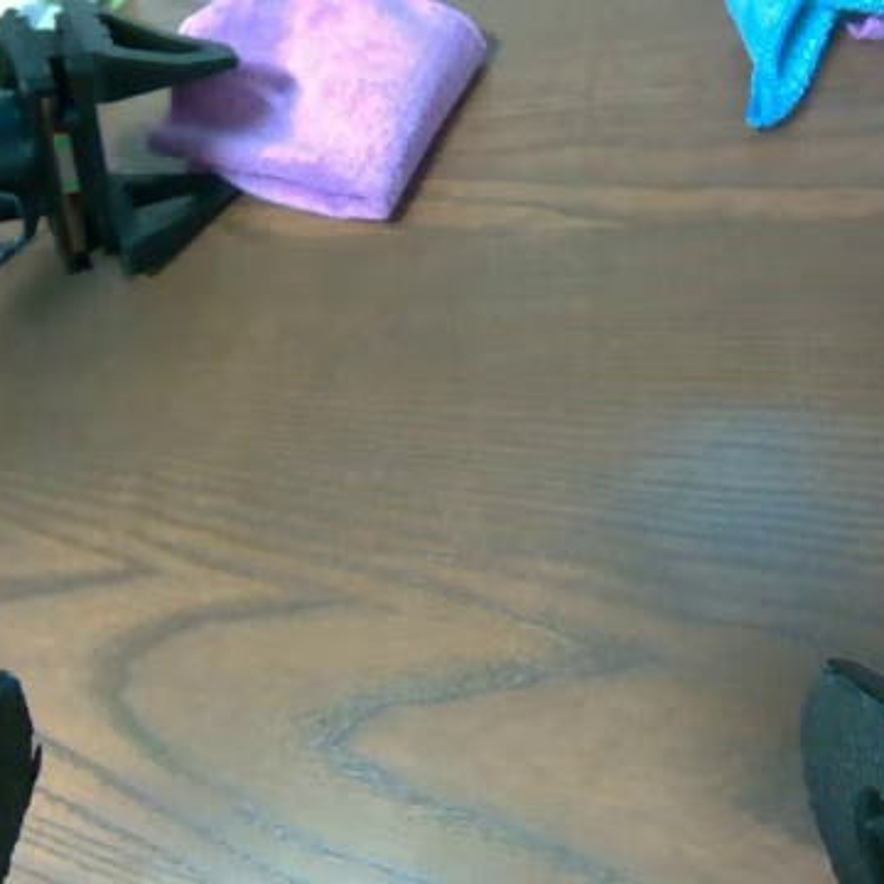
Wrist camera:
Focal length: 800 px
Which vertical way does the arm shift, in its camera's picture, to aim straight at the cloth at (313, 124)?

up

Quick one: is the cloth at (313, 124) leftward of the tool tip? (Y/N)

Y

